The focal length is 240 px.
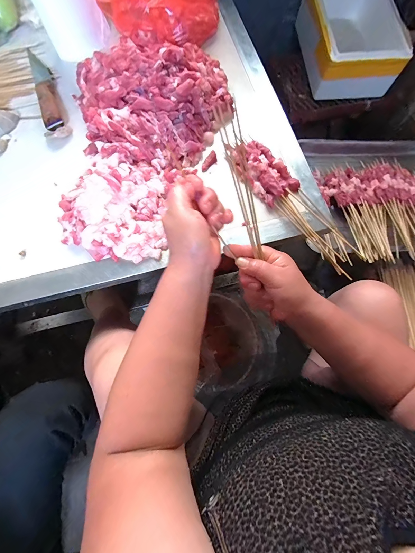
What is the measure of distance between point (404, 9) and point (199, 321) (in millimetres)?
1215

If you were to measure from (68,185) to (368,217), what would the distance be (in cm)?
64.5

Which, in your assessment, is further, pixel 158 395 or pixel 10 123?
pixel 10 123

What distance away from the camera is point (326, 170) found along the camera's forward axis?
64.6cm

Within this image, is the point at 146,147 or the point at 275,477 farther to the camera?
the point at 146,147

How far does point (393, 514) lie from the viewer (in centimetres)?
17.8

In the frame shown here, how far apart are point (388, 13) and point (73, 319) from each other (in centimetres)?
131.1

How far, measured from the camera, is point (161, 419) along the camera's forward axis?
226 millimetres

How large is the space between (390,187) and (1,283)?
0.839m

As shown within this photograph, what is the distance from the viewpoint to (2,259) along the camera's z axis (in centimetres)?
36.7

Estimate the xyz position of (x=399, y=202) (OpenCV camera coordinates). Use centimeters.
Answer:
(47.6, -18.5, 58.8)

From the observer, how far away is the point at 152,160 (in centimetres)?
39.4

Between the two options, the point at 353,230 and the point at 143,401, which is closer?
the point at 143,401

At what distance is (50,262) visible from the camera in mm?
365

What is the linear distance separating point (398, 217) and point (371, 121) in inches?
18.44

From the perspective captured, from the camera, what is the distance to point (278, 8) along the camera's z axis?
76.2cm

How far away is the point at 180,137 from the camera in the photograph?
399 millimetres

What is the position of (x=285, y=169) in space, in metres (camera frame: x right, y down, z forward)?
(0.131, -0.180, 0.399)

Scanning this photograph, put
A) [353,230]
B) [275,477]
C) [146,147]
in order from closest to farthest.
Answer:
[275,477], [146,147], [353,230]

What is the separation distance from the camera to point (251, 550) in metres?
0.168

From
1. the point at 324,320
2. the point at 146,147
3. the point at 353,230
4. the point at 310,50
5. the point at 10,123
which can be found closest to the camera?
the point at 324,320

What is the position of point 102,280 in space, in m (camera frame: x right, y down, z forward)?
(-0.159, 0.007, 0.359)

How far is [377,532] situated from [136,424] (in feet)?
0.631
